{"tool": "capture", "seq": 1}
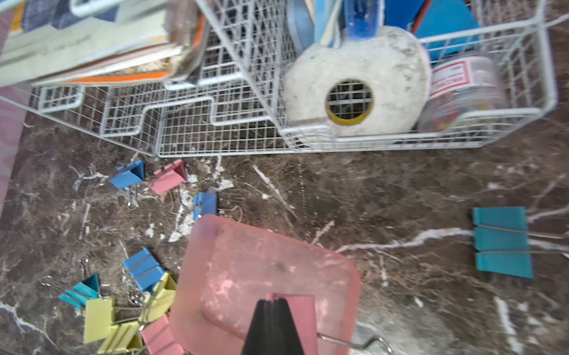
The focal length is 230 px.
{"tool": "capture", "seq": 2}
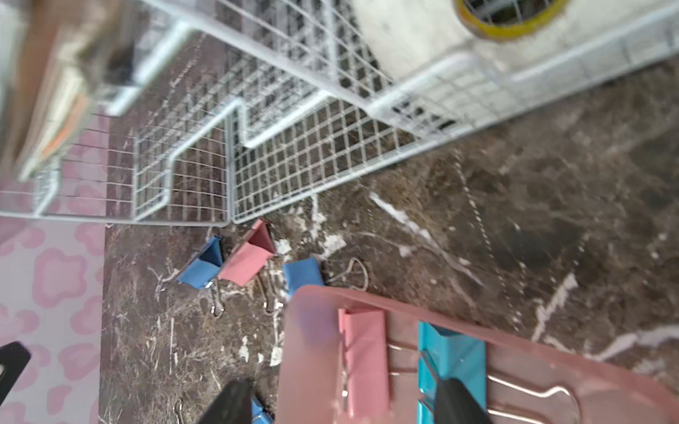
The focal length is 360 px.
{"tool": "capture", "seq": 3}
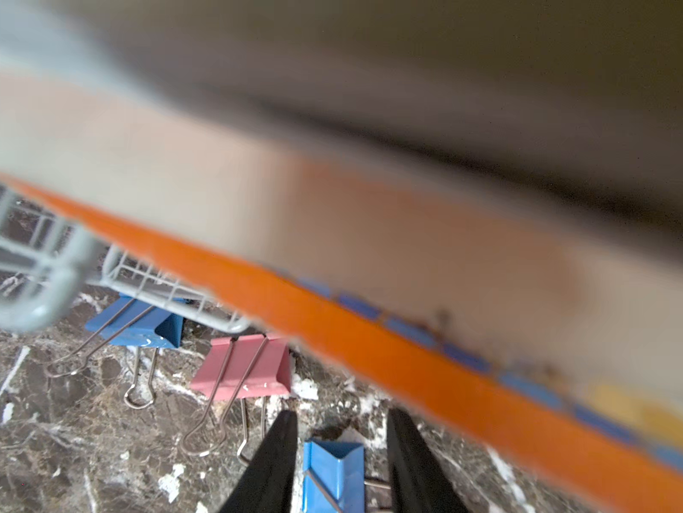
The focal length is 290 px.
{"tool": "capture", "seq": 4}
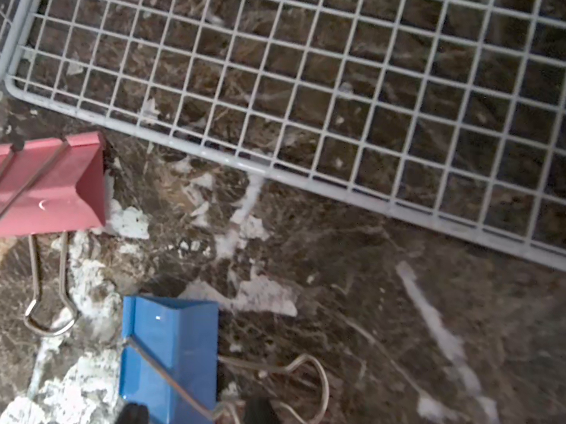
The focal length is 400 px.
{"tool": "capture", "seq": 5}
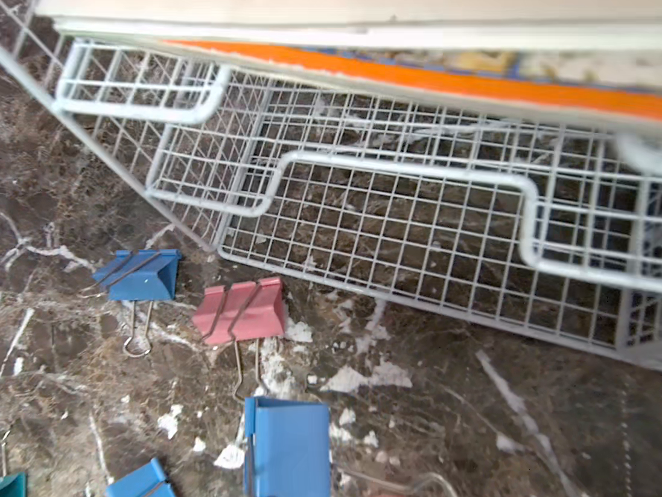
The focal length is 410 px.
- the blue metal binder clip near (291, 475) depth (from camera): 12.1 cm
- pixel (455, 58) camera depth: 9.9 cm
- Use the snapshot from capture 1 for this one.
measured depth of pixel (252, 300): 25.7 cm
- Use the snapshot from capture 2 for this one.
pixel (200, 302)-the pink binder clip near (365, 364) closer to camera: the pink binder clip near (365, 364)
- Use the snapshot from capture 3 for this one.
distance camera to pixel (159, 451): 17.7 cm
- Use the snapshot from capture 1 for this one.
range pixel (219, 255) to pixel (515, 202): 30.2 cm
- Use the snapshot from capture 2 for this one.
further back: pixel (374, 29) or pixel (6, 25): pixel (374, 29)
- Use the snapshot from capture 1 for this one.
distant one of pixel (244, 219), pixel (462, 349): pixel (244, 219)
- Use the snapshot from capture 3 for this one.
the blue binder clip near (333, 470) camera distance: 15.3 cm
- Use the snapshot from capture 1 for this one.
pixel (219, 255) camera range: 28.0 cm
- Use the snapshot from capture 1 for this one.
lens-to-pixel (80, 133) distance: 40.9 cm
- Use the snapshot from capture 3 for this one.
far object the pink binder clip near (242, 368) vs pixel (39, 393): pixel (39, 393)
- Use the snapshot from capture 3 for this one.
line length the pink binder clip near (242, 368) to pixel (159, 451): 8.2 cm
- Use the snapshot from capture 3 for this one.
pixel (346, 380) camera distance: 17.1 cm
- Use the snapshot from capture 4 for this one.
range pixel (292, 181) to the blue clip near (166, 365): 7.0 cm
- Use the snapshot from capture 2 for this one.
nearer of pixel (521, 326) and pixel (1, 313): pixel (521, 326)
